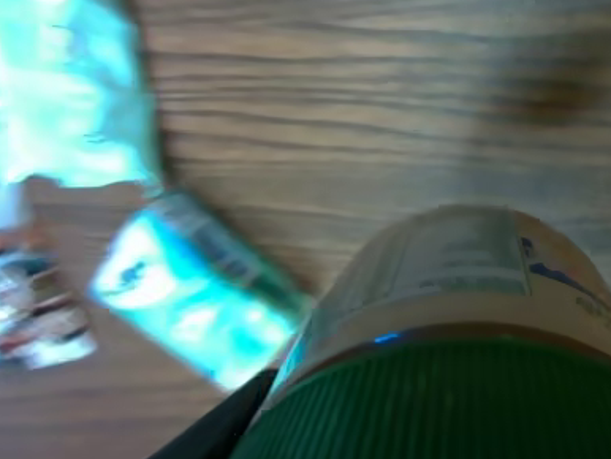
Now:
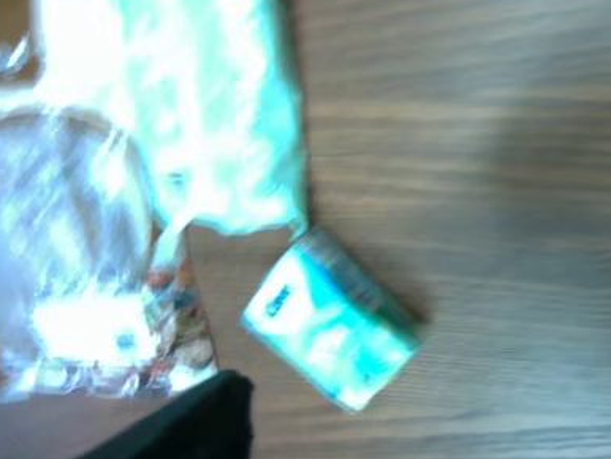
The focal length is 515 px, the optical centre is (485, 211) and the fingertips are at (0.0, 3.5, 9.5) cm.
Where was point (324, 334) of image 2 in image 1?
[192, 308]
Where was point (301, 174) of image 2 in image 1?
[147, 123]
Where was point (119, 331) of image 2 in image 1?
out of view
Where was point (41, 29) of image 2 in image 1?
out of view
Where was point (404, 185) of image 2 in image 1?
[276, 138]
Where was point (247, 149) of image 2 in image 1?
[68, 94]
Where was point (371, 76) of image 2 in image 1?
out of view
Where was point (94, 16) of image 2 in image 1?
out of view
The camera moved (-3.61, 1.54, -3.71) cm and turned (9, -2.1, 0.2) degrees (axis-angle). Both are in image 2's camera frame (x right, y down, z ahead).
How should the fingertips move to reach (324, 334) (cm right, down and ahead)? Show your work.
Same point in image 1: (192, 308)
Lens distortion: small
Without the rotation = (192, 308) rotated by (-9, 2.1, -0.2) degrees = (205, 393)
Disparity in x = 205 - 324 = -119 px
Pixels from centre = 205 - 485 = -280 px
Depth = (focal length × move right - pixels from centre × move ahead) / disparity = (515 × (-3.61) - (-280) × (-3.71)) / (-119) = (-1859.15 - 1038.8) / (-119) = -2897.95 / (-119) = 24.4 cm
Right of the camera = (x - centre x) × depth / focal length = (324 - 485) × 24.4 / 515 = -7.6 cm
Down from the camera = (y - centre y) × depth / focal length = (334 - 211) × 24.4 / 515 = 5.8 cm
Offset = (right, down, depth) - fingertips = (-7.6, 5.8, 24.4) - (0.0, 3.5, 9.5) = (-7.6, 2.3, 14.9) cm
Would the fingertips close on that exact spot? no
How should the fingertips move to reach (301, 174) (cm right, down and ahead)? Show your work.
Same point in image 1: (147, 123)
Lens distortion: small
Without the rotation = (147, 123) rotated by (-9, 2.1, -0.2) degrees = (178, 207)
Disparity in x = 178 - 301 = -123 px
Pixels from centre = 178 - 485 = -307 px
Depth = (focal length × move right - pixels from centre × move ahead) / disparity = (515 × (-3.61) - (-307) × (-3.71)) / (-123) = (-1859.15 - 1138.97) / (-123) = -2998.12 / (-123) = 24.4 cm
Right of the camera = (x - centre x) × depth / focal length = (301 - 485) × 24.4 / 515 = -8.7 cm
Down from the camera = (y - centre y) × depth / focal length = (174 - 211) × 24.4 / 515 = -1.8 cm
Offset = (right, down, depth) - fingertips = (-8.7, -1.8, 24.4) - (0.0, 3.5, 9.5) = (-8.7, -5.3, 14.9) cm
Would the fingertips close on that exact spot? no
